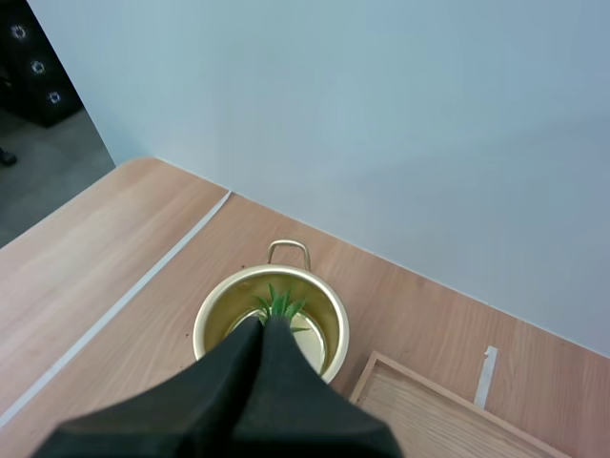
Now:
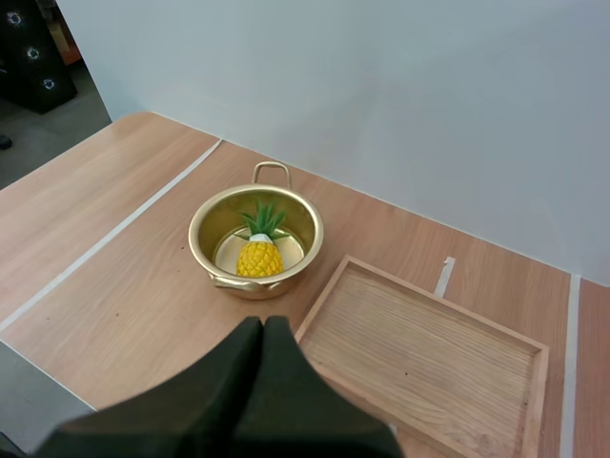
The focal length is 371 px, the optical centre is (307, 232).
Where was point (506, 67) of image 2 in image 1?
[578, 157]
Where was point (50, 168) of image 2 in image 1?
[42, 229]
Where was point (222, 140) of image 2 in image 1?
[232, 193]
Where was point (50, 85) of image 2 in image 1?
[56, 98]
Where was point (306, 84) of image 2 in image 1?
[328, 149]
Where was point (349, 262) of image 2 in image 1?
[377, 361]
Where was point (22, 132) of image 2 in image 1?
[27, 147]
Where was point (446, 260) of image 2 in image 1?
[487, 351]
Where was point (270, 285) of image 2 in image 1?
hidden
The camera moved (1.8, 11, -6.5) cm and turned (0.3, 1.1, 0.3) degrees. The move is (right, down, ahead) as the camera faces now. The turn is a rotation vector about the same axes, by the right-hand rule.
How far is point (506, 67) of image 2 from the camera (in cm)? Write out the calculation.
In image 1: (578, 157)
Lens distortion: small
With the camera's turn undone = (578, 157) rotated by (-0.3, -1.1, -0.3) degrees = (567, 159)
Disparity in y = 159 − 67 = 92 px
Pixels from centre = 159 − 232 = -73 px
Depth = (focal length × move down − pixels from centre × move ahead) ÷ disparity = (371 × 11 − (-73) × (-6.5)) ÷ 92 = (4081 − 474.5) ÷ 92 = 3606.5 ÷ 92 = 39.2 cm
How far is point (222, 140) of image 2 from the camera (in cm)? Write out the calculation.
In image 1: (232, 193)
Lens distortion: small
With the camera's turn undone = (232, 193) rotated by (-0.3, -1.1, -0.3) degrees = (224, 195)
Disparity in y = 195 − 140 = 55 px
Pixels from centre = 195 − 232 = -37 px
Depth = (focal length × move down − pixels from centre × move ahead) ÷ disparity = (371 × 11 − (-37) × (-6.5)) ÷ 55 = (4081 − 240.5) ÷ 55 = 3840.5 ÷ 55 = 69.8 cm
